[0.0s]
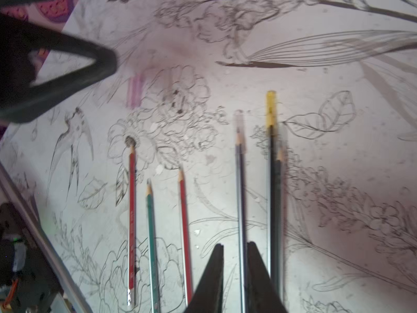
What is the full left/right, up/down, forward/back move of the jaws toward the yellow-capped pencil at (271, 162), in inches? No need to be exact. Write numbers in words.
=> one inch right, zero inches up, four inches forward
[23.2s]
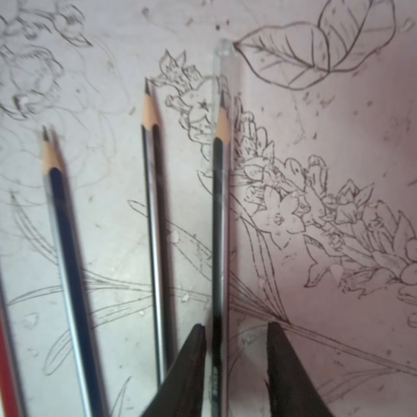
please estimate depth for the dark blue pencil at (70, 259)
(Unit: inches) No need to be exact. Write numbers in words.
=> four inches
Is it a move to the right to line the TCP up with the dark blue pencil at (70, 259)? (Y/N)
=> N
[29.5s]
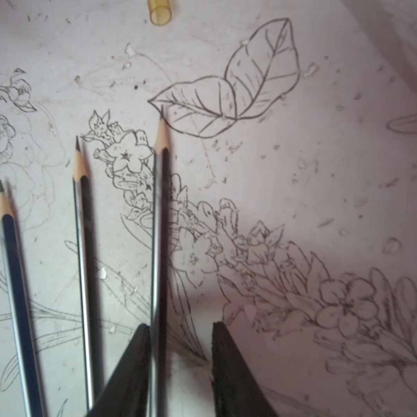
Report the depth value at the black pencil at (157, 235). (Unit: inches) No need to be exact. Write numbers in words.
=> four inches
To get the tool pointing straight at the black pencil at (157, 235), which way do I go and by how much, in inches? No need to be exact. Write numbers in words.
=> zero inches left, one inch up
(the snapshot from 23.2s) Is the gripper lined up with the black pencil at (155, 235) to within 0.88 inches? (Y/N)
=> N
